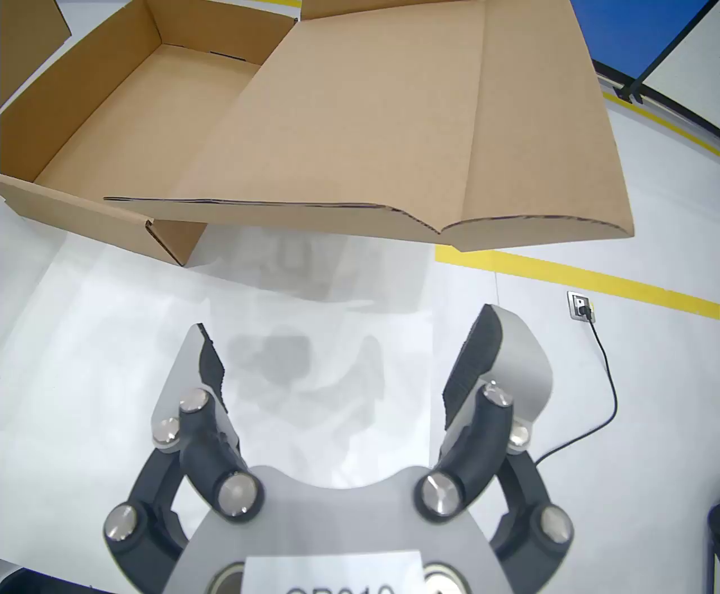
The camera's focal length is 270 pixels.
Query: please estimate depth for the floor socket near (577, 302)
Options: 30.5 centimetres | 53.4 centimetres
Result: 53.4 centimetres
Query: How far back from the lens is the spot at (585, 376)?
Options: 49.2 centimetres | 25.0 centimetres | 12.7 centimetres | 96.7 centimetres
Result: 49.2 centimetres
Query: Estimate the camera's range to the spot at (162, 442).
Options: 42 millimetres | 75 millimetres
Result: 75 millimetres
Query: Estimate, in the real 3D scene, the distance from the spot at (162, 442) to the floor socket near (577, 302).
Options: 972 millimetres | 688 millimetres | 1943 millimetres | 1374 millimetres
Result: 688 millimetres
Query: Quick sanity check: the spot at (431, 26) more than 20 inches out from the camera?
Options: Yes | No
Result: No
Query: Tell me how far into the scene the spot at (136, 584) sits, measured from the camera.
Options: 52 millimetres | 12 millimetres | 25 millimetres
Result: 52 millimetres
